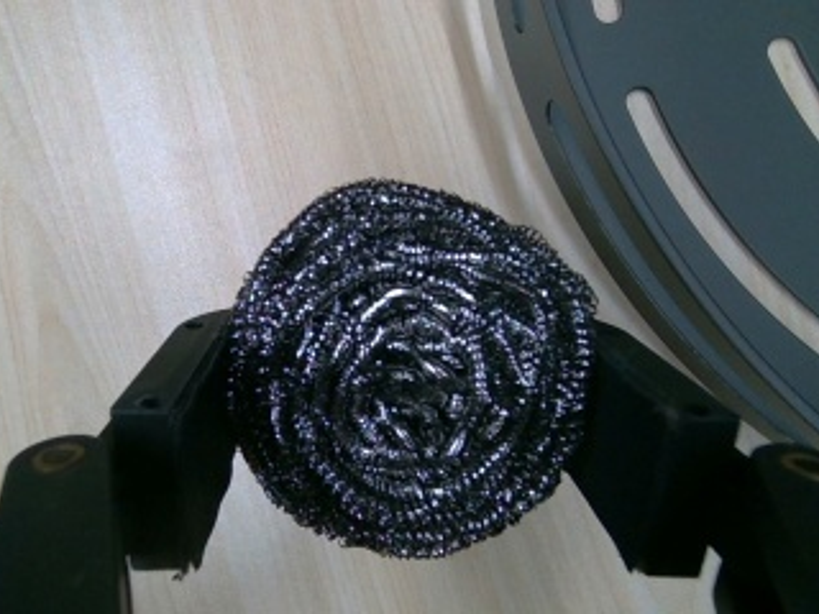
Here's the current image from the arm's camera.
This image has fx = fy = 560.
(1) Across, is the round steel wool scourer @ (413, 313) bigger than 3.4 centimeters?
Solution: yep
